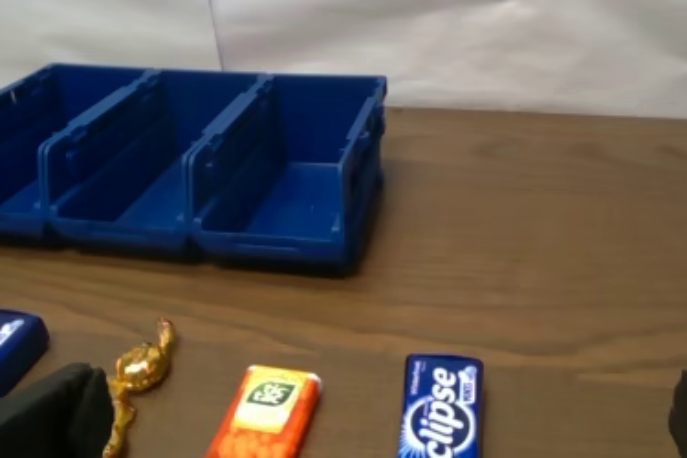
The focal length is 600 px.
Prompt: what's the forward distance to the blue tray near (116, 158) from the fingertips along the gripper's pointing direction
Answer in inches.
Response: 12.6

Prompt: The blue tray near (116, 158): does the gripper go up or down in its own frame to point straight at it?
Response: down

